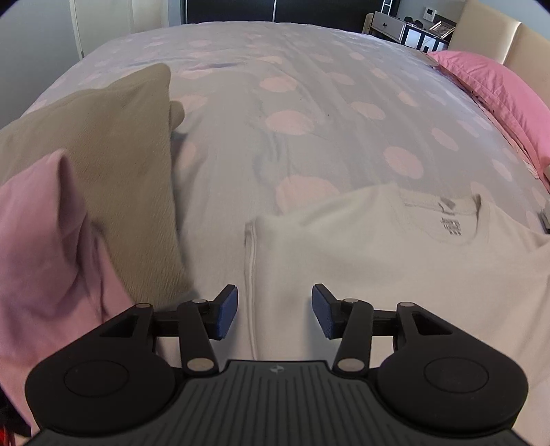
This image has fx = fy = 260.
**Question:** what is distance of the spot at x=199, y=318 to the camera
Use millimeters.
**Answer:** 88 mm

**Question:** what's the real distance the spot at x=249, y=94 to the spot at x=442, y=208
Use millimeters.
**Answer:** 352 mm

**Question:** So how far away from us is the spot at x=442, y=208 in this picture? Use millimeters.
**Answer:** 288 mm

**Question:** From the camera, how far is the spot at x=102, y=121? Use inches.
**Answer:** 7.9 in

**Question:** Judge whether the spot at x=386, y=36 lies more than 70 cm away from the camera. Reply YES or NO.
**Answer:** YES

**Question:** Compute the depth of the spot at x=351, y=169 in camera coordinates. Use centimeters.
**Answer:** 31.0 cm

